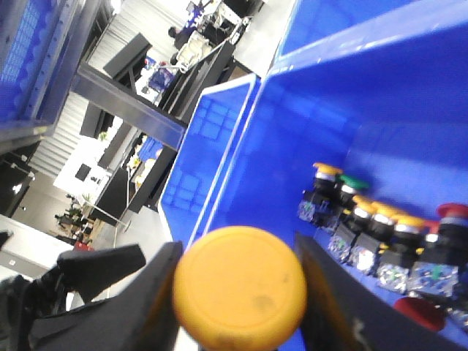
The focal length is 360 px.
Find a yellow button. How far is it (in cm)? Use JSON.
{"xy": [239, 287], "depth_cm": 9.6}
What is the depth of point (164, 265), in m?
0.095
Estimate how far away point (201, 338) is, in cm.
9.1
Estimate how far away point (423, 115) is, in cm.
39.0
